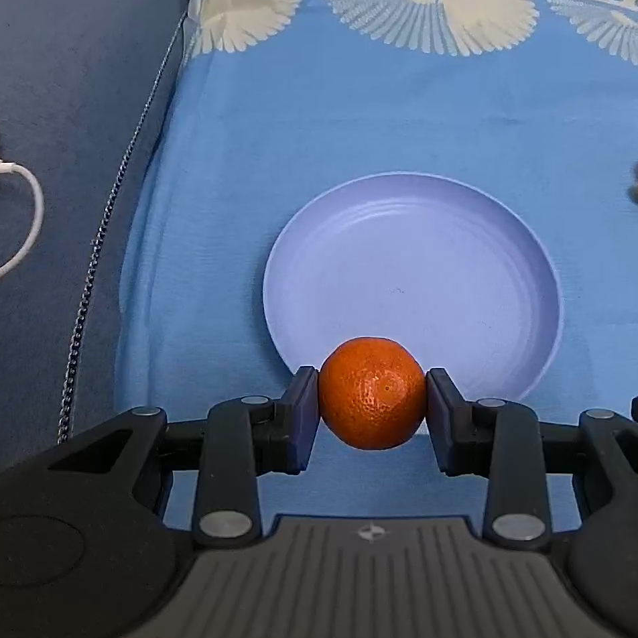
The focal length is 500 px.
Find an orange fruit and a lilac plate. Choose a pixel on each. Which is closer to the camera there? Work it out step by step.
Orange fruit: pixel (373, 387), depth ≈ 13.0 cm
Lilac plate: pixel (414, 260), depth ≈ 35.9 cm
Compare the depths: 13.0 < 35.9
Closer: orange fruit
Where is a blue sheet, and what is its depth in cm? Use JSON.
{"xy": [548, 124], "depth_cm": 46.2}
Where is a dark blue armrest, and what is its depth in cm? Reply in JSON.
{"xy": [72, 57], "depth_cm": 29.4}
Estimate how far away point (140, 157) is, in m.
0.386
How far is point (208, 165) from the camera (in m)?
0.405
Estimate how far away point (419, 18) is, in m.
0.548
